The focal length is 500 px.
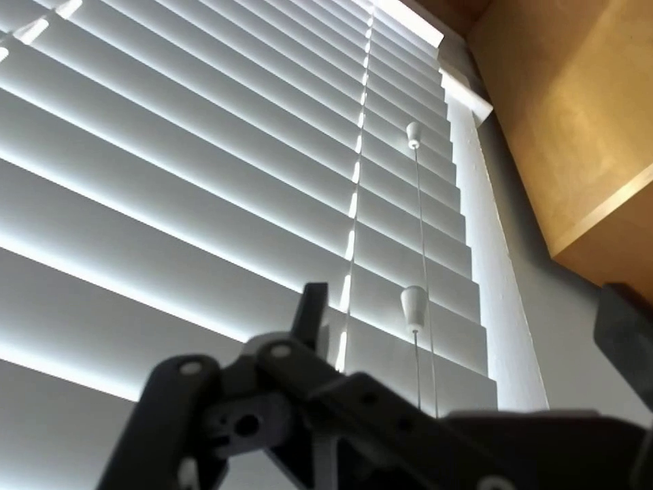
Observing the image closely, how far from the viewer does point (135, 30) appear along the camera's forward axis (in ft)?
1.18

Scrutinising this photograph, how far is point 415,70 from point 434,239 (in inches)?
11.90

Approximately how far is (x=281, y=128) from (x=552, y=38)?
707mm

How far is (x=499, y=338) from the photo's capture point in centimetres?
43.4

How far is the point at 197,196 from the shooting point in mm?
298

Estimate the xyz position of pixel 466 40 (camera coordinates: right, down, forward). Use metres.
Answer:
(0.337, -0.492, 1.181)

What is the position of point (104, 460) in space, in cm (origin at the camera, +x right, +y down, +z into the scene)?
(-8.1, 7.9, 19.0)

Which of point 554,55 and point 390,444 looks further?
point 554,55

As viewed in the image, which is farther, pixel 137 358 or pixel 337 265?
pixel 337 265

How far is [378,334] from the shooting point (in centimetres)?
30.1

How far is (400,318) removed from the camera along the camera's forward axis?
31.9 centimetres

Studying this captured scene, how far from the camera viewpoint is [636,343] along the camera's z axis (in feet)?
0.43

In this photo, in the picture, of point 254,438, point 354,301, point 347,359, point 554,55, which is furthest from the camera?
point 554,55

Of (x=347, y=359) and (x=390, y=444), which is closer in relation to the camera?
(x=390, y=444)

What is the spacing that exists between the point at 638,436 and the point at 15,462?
19.0cm

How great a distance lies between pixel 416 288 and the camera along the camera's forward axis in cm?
34.0

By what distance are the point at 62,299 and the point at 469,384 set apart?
0.23 metres

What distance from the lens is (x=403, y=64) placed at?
59.9 centimetres

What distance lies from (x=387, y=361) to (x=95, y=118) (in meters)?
0.22

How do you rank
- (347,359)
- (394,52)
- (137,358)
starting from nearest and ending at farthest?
(137,358) < (347,359) < (394,52)

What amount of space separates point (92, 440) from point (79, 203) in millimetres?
116

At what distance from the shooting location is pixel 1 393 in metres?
0.19

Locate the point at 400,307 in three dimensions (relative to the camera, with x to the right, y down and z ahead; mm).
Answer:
(49, 42, 325)
